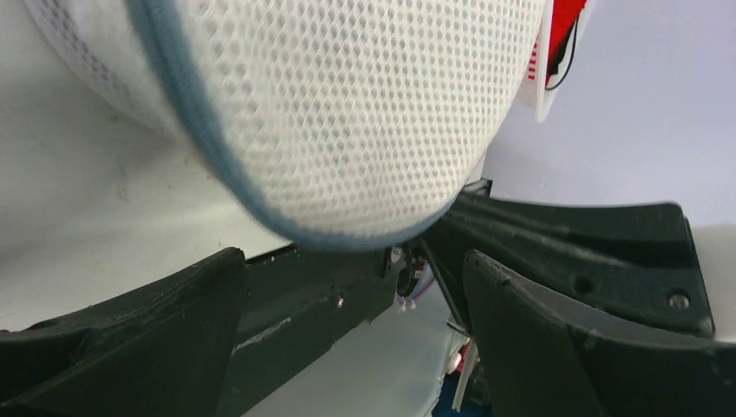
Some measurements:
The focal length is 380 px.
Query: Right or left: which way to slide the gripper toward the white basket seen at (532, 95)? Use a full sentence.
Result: With the gripper as reference, the white basket seen at (532, 95) sits to the right.
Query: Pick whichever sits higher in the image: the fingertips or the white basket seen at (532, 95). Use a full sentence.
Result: The white basket seen at (532, 95) is higher in the image.
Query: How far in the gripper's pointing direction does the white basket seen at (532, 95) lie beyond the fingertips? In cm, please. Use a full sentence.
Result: Measured along the approach axis, the fingertips are short of the white basket seen at (532, 95) by 31.6 centimeters.
